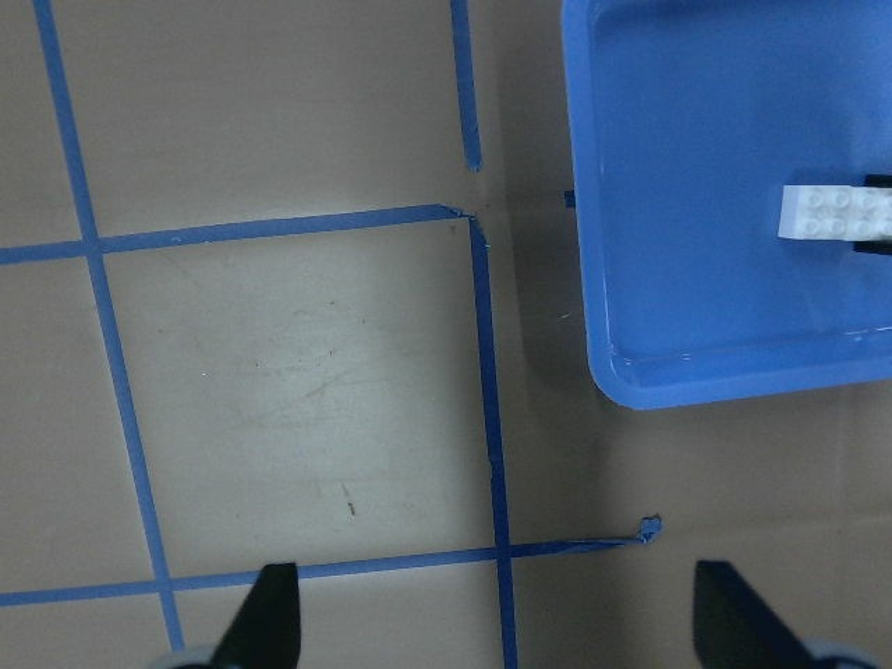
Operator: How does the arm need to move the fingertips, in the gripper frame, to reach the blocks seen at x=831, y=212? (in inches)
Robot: 8.5 in right, 4.2 in up and 9.6 in forward to get there.
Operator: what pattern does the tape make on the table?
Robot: a grid of crossing lines
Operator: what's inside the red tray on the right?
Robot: tray is blue, holds a white piece
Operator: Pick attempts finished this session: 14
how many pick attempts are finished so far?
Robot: 14 pick attempts
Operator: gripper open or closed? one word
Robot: open
